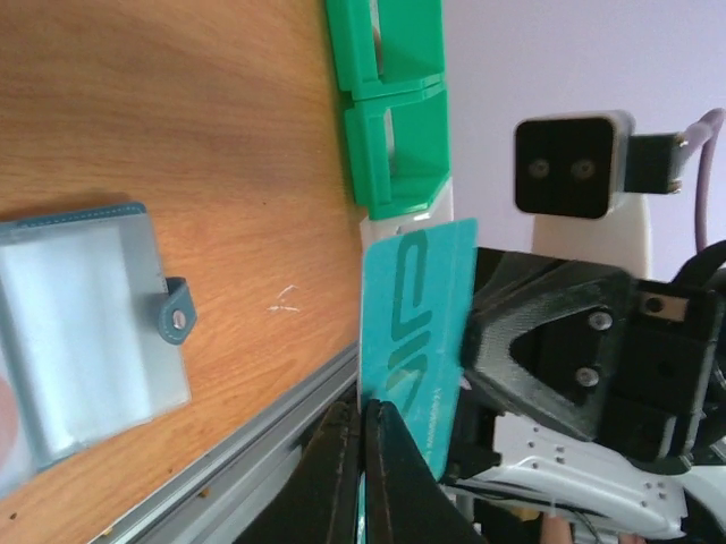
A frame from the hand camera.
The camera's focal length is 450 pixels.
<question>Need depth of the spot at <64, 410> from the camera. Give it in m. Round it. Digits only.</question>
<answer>0.18</answer>
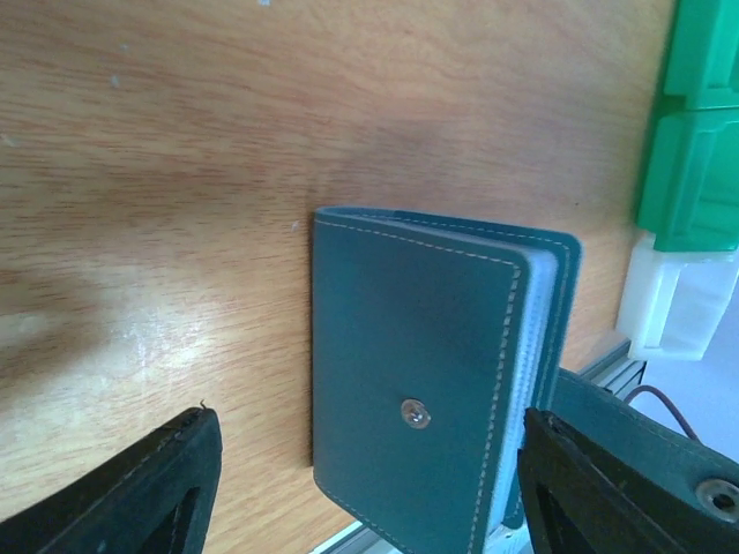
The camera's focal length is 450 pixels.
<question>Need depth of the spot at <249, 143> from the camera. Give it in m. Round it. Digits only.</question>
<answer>0.12</answer>
